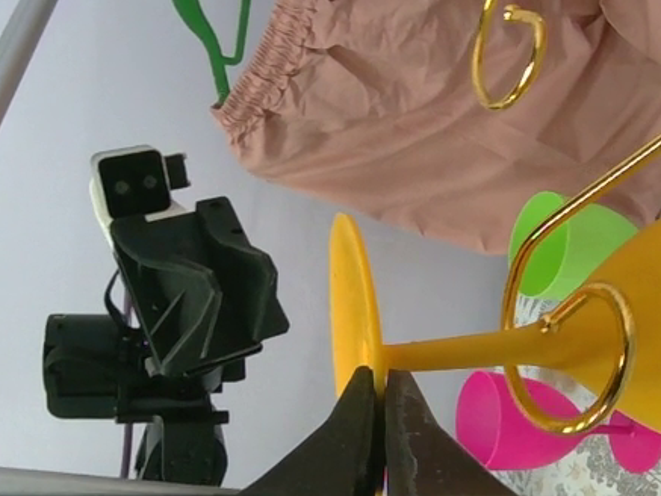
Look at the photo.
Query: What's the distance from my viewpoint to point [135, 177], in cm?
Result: Somewhere near 42.7 cm.
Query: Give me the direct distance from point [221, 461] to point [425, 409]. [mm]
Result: Best guess: 403 mm.
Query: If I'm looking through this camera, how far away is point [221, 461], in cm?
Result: It's about 48.1 cm away.
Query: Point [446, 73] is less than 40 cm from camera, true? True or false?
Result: False
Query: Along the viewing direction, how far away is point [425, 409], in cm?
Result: Close to 11.2 cm.
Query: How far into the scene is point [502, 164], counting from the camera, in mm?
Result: Around 679 mm.
